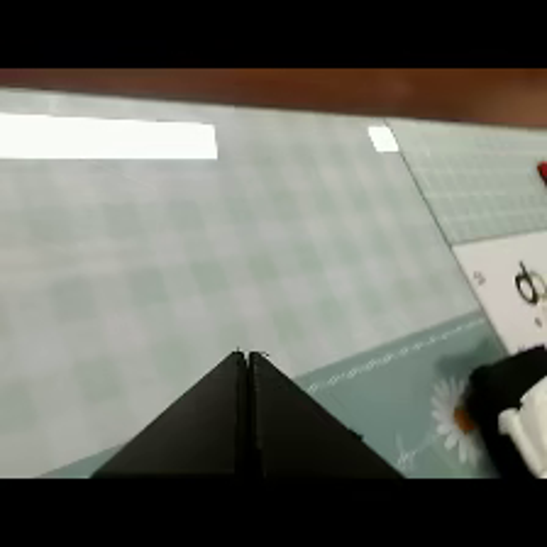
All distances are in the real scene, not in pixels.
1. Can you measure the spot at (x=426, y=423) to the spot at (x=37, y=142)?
About 53.5cm.
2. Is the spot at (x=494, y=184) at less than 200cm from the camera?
yep
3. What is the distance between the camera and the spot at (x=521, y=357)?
77.8cm, roughly.
